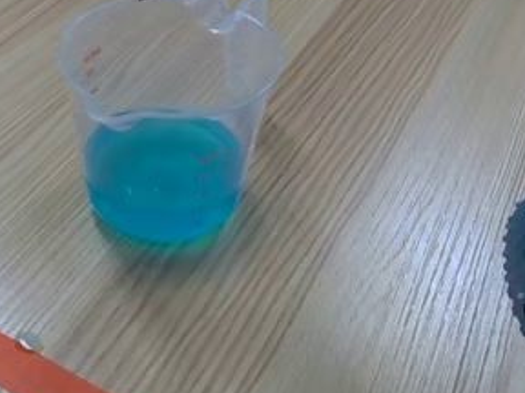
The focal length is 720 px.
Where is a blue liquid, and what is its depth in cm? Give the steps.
Location: (166, 175)
Edges: (88, 180), (239, 180)
Span in the image = 239 - 88 = 151 px
Real span ~ 6.8 cm
Depth = focal length * real span / span in the image = 720 * 6.8 / 151 = 32.4 cm
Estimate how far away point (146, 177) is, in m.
0.31
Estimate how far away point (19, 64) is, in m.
0.45
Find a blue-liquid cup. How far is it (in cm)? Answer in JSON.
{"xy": [170, 75], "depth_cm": 35.8}
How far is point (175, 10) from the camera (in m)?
0.34
